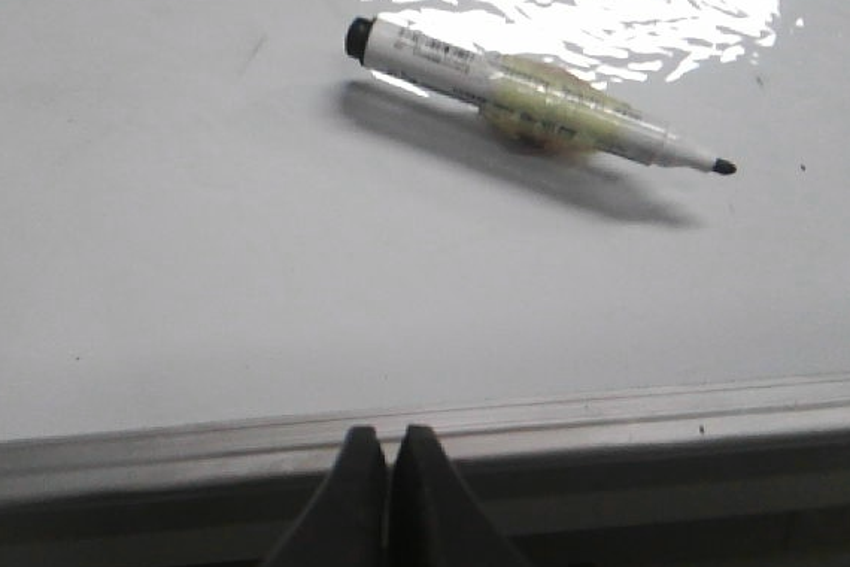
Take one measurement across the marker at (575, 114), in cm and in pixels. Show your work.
Real size ≈ 13.0 cm
Opposite edges: (346, 39), (735, 168)
Apparent size = √((735 - 346)² + (168 - 39)²) = 410 px
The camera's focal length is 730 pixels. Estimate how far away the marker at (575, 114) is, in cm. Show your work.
Distance from the camera = focal length · real size / apparent size = 730 · 13.0 / 410 = 23.1 cm
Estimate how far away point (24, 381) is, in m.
0.233
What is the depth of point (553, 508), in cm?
24.0
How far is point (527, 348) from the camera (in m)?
0.241
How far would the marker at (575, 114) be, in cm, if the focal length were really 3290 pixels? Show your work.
Distance from the camera = focal length · real size / apparent size = 3290 · 13.0 / 410 = 104.3 cm
